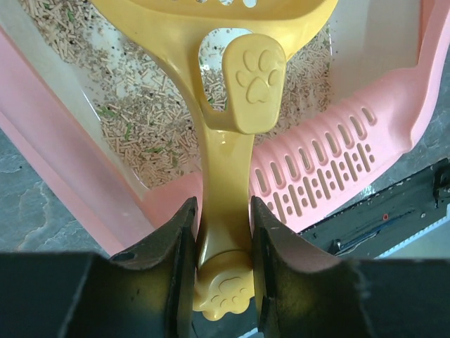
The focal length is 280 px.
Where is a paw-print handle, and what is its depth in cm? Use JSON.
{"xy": [254, 63], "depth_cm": 8.6}
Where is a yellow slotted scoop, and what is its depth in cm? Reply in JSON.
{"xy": [171, 28], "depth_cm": 8.7}
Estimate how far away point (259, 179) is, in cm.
18.3
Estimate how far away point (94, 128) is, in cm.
21.8
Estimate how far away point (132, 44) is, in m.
0.209
